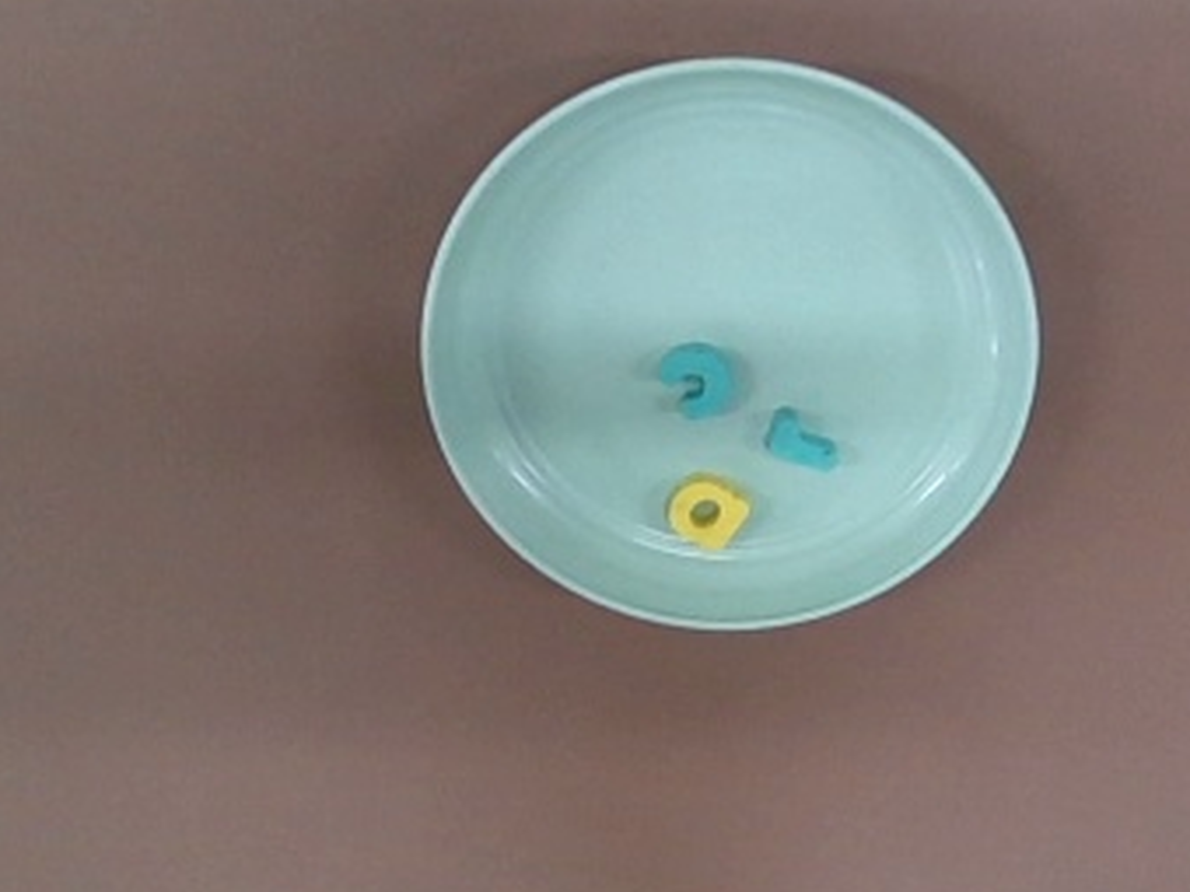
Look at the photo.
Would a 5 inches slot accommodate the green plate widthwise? No
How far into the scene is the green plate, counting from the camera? 18.1 inches
